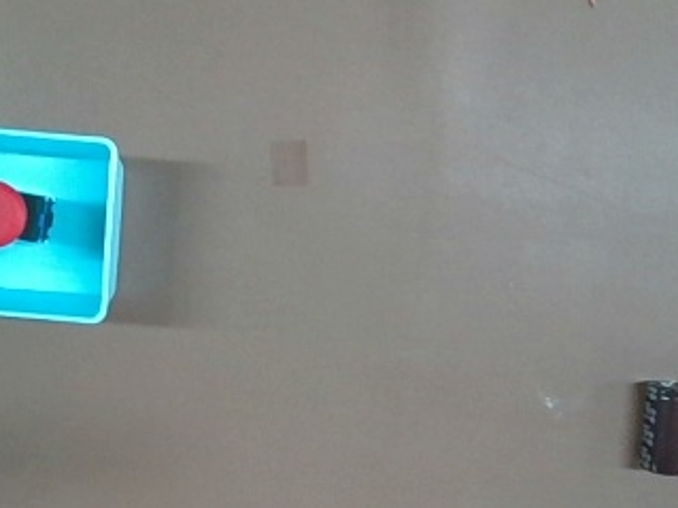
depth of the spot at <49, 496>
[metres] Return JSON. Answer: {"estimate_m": 0.547}
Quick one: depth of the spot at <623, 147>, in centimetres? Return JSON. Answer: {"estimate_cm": 57.9}
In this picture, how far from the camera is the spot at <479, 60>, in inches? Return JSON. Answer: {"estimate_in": 22.3}
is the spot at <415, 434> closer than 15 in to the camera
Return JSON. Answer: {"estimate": false}
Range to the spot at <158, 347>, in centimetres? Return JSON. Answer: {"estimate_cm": 55.1}
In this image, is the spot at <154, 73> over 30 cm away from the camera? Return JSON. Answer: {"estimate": true}
